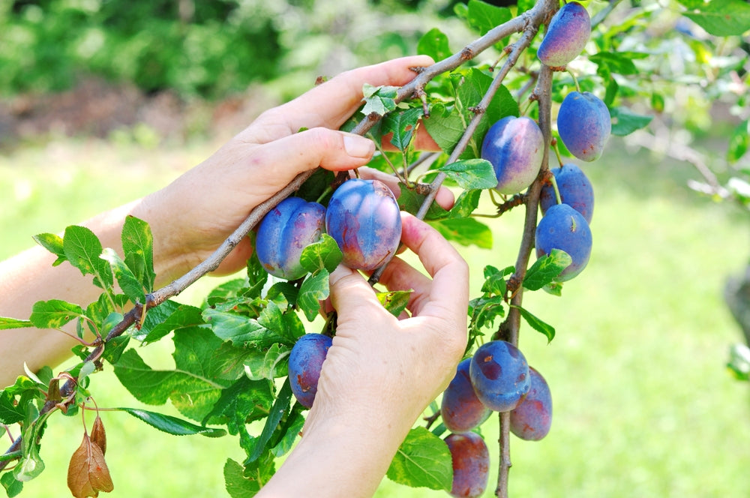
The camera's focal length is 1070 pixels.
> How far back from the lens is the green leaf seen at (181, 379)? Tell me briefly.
About 58.4 cm.
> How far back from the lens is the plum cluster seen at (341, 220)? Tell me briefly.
About 52.5 cm.
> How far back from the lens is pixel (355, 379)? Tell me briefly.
About 50.6 cm.
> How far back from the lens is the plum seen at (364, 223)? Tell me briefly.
About 52.1 cm.
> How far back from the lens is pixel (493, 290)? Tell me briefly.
About 54.8 cm.
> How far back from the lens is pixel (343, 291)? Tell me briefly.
About 53.2 cm.
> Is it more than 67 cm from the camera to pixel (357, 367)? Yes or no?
No
